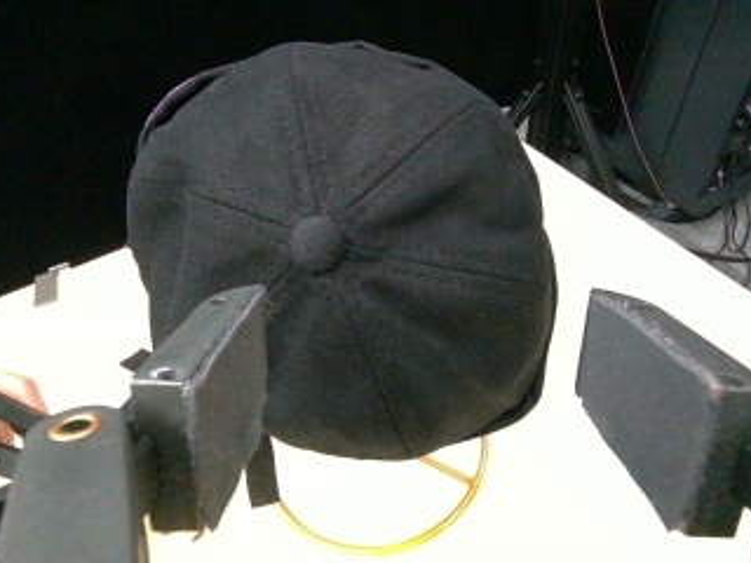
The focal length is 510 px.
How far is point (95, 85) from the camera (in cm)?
88.5
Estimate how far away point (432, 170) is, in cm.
16.2
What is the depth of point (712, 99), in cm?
117.5
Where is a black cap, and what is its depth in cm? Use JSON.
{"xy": [334, 184], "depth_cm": 15.5}
